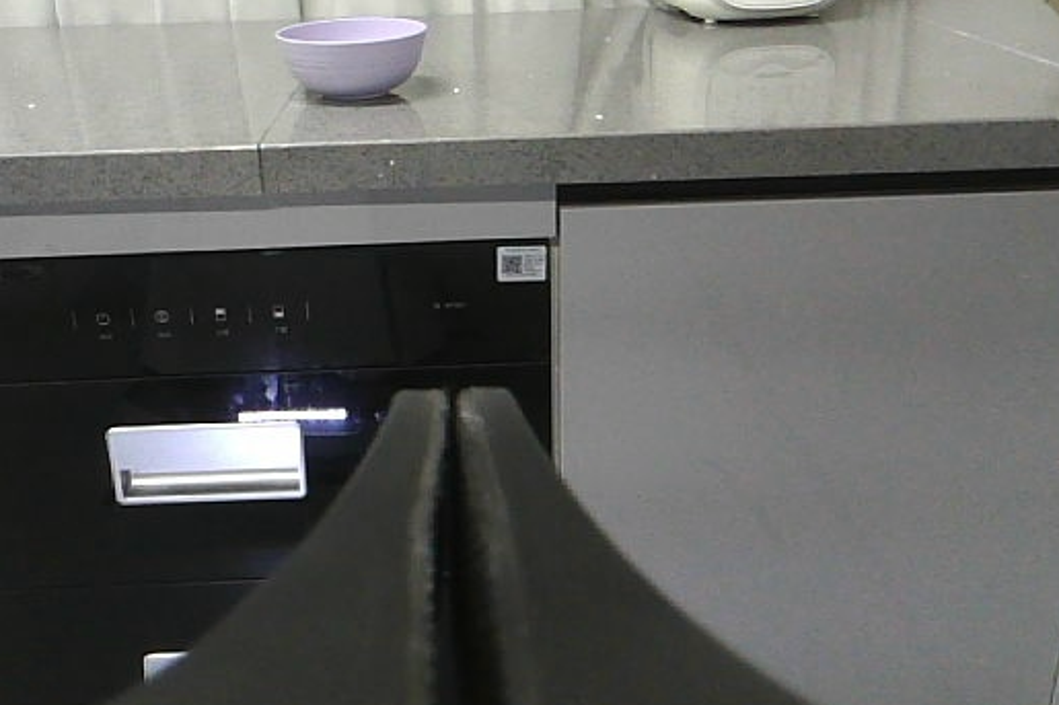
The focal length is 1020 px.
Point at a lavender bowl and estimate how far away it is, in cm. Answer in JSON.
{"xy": [358, 56], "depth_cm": 84.7}
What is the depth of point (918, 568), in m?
0.916
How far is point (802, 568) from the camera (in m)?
0.916
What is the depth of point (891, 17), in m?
1.195
